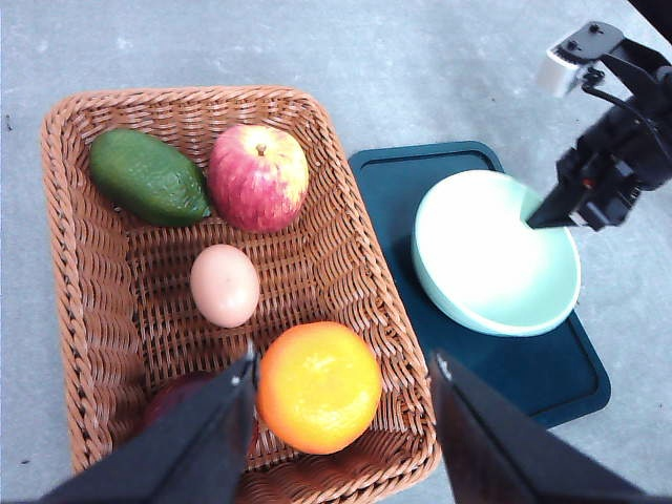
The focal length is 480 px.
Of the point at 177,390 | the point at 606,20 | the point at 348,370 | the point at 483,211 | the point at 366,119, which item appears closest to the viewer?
the point at 177,390

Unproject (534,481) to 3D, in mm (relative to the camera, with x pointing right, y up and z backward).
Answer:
(28, -35, -72)

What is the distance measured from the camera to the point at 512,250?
42.0 cm

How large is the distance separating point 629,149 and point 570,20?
442 millimetres

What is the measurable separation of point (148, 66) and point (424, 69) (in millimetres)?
284

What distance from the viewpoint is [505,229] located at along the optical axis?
42.4 cm

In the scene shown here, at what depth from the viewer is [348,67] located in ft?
1.638

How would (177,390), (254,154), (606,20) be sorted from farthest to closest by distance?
(606,20) > (254,154) > (177,390)

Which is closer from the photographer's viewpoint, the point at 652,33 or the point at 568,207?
the point at 568,207

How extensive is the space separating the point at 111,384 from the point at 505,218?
32.8 centimetres

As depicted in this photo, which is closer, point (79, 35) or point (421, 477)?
point (421, 477)

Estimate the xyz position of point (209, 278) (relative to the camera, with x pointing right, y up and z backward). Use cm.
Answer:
(-9.0, -1.8, -30.7)

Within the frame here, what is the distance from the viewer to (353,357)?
0.285 metres

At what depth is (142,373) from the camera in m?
0.306

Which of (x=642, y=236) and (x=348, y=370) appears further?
(x=642, y=236)

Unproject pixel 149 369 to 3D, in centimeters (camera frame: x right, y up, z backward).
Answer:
(-12.9, -7.6, -30.9)

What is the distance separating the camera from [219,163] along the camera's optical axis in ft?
1.046

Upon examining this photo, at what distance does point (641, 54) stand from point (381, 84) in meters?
0.255

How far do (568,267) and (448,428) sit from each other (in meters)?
0.312

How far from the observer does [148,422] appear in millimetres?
250

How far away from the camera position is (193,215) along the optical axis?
33.4 cm

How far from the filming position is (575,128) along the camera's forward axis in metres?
0.551

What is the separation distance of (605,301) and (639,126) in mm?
204
